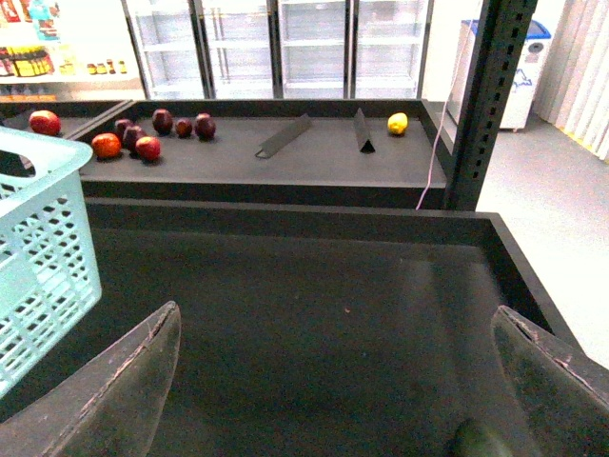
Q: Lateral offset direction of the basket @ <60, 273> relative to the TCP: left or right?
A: Hmm, left.
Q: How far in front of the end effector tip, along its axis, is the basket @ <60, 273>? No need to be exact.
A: Around 224 mm to go.
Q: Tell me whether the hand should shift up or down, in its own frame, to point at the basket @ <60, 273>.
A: It's down.
